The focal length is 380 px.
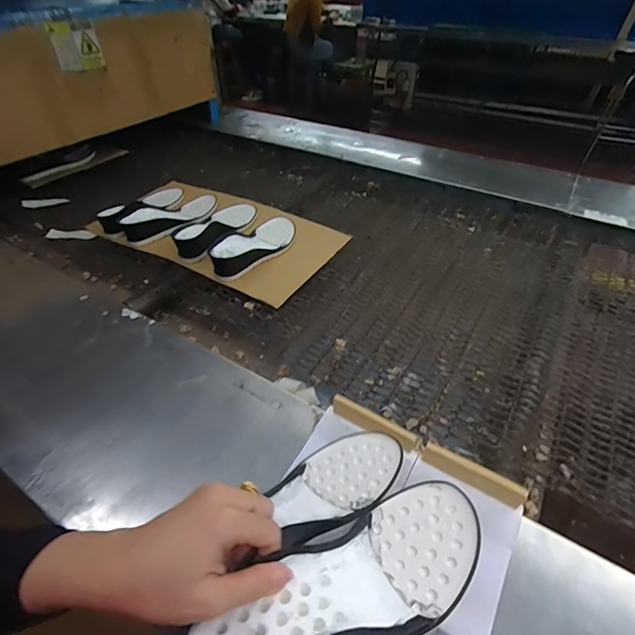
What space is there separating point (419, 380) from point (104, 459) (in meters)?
0.43

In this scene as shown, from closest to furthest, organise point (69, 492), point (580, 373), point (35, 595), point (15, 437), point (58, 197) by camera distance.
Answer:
1. point (35, 595)
2. point (69, 492)
3. point (15, 437)
4. point (580, 373)
5. point (58, 197)

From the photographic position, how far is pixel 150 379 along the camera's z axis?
55.1cm

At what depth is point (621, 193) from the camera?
3.278 ft

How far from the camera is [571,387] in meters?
0.56

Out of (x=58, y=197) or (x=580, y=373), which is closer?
(x=580, y=373)

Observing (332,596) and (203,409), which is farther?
(203,409)

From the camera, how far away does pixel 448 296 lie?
0.73 metres

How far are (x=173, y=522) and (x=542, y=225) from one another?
3.141 feet

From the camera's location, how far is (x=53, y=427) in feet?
1.64

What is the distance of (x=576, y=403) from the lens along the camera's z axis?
53.8cm

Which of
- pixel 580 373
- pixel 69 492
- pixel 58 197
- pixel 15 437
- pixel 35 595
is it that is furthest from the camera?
pixel 58 197

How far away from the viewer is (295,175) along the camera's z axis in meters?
1.10

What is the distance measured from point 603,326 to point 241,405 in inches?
24.02

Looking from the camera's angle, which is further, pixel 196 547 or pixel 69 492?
pixel 69 492

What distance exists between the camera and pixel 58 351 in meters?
0.59

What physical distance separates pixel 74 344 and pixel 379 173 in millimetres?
867

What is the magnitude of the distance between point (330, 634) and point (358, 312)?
0.50 m

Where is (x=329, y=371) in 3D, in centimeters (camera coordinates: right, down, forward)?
(1.8, 8.3, 59.6)

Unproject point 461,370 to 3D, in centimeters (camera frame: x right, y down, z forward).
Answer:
(22.1, 8.1, 59.0)

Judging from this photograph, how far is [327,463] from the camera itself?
40.4 cm

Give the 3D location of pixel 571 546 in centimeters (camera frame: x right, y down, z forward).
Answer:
(25.6, 23.1, 38.7)

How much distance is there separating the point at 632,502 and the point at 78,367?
73.8 cm
